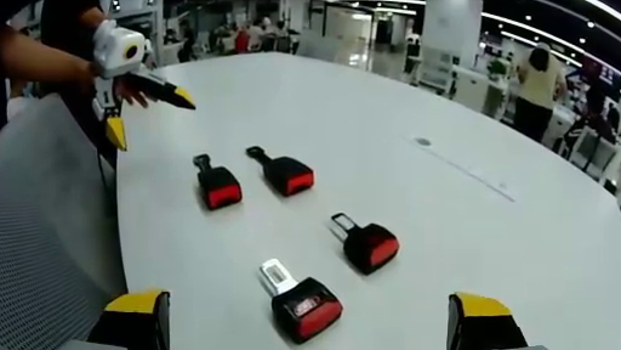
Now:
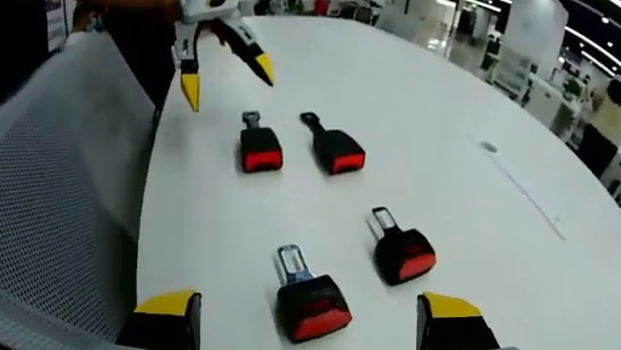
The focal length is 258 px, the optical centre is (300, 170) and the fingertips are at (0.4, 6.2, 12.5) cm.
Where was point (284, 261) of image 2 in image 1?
[268, 276]
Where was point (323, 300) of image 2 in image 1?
[314, 299]
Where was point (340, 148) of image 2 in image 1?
[289, 172]
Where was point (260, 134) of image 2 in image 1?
[215, 174]
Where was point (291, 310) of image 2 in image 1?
[288, 315]
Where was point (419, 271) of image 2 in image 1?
[387, 256]
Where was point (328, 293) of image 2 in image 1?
[316, 292]
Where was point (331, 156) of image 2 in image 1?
[284, 180]
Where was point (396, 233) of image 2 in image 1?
[357, 231]
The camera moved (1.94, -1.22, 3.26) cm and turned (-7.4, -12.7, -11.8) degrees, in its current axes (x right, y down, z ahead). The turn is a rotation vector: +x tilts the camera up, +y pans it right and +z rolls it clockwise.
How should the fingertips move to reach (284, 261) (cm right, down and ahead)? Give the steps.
Same point in image 1: (268, 276)
Lens distortion: too large to triangulate
Depth by eye ≈ 22.7 cm
Right of the camera ≈ -1.5 cm
Down from the camera ≈ 8.4 cm
From the fingertips = (right, down, depth) - fingertips = (-1.5, 8.4, 22.7) - (0.4, 6.2, 12.5) = (-1.9, 2.2, 10.2) cm
Between the fingers? no
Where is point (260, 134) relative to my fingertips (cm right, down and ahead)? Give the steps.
Same point in image 1: (215, 174)
Lens distortion: too large to triangulate
Depth by eye ≈ 34.3 cm
Right of the camera ≈ -5.5 cm
Down from the camera ≈ -4.9 cm
From the fingertips = (right, down, depth) - fingertips = (-5.5, -4.9, 34.3) - (0.4, 6.2, 12.5) = (-5.9, -11.1, 21.8) cm
Between the fingers? no
